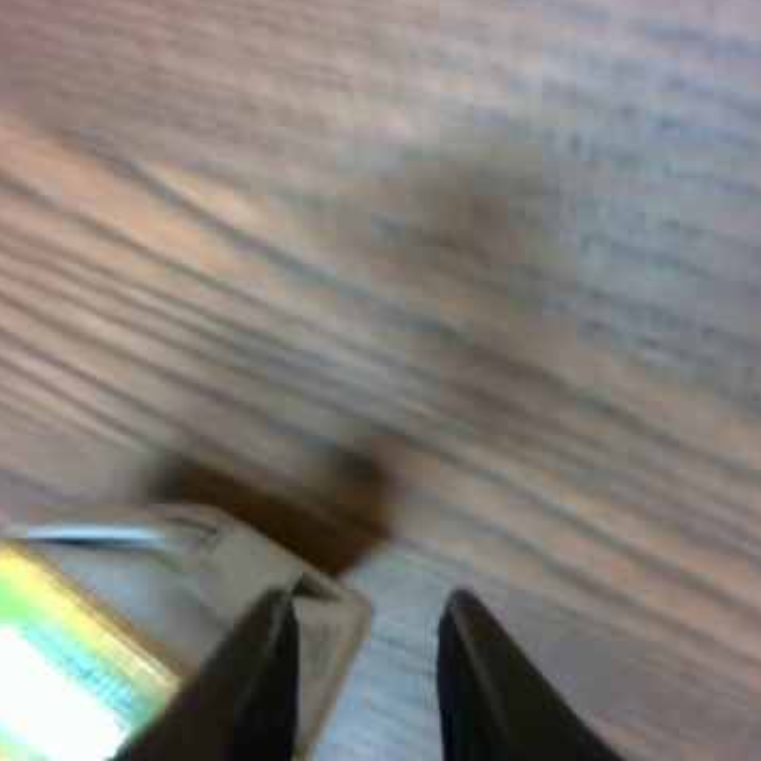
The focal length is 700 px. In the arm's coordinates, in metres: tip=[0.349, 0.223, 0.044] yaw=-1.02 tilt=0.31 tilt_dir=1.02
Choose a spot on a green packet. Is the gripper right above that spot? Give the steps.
Green packet: pixel (35, 684)
Spot straight below the gripper: (398, 511)
Error right in the picture ≈ -0.043 m
Error up in the picture ≈ -0.007 m
Picture right, in the arm's axes = (cos(yaw), sin(yaw)) = (cos(-1.02), sin(-1.02)) = (0.523, -0.852)
Picture up, in the arm's axes = (-sin(yaw), cos(yaw)) = (0.852, 0.523)
Move = error right * picture right + error up * picture up = -0.043 * (0.523, -0.852) + (-0.007) * (0.852, 0.523) = (-0.028, 0.033) m
Goal = tip + move = (0.349, 0.223) + (-0.028, 0.033) = (0.321, 0.256) m
Distance to move = sqrt((-0.028)^2 + 0.033^2) = 0.043 m
Lined up (within 0.02 m)? 0.043 >= 0.02, so no
